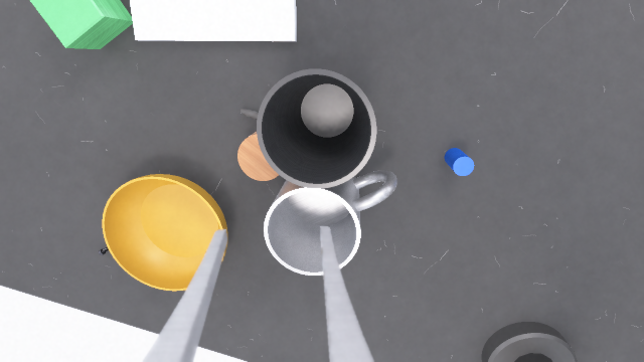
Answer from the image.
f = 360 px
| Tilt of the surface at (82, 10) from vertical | 90° |
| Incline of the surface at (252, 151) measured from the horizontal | 0° |
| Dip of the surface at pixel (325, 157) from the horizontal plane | 83° |
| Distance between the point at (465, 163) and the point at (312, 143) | 13.1 cm |
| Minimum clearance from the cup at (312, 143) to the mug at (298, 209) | 0.6 cm |
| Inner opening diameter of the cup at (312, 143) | 7.1 cm |
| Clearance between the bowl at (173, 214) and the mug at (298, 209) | 5.4 cm |
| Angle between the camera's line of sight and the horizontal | 71° |
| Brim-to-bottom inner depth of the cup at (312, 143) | 9.9 cm |
